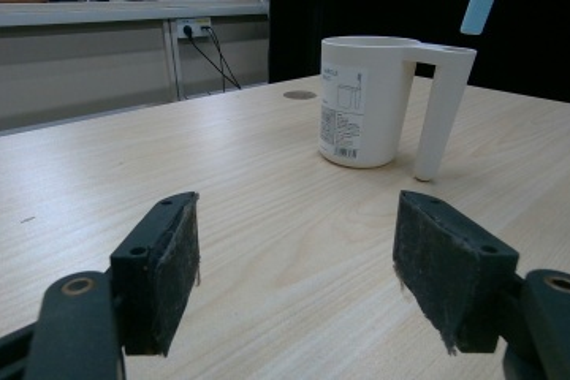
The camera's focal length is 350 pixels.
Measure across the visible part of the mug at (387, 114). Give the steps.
True span ≈ 10.8 cm
Edges: (380, 165), (400, 38)
Apparent span = √((400 − 380)² + (165 − 38)²) = 129 px
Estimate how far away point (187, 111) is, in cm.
43.7
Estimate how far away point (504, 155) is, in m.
0.319
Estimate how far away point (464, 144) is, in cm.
34.2
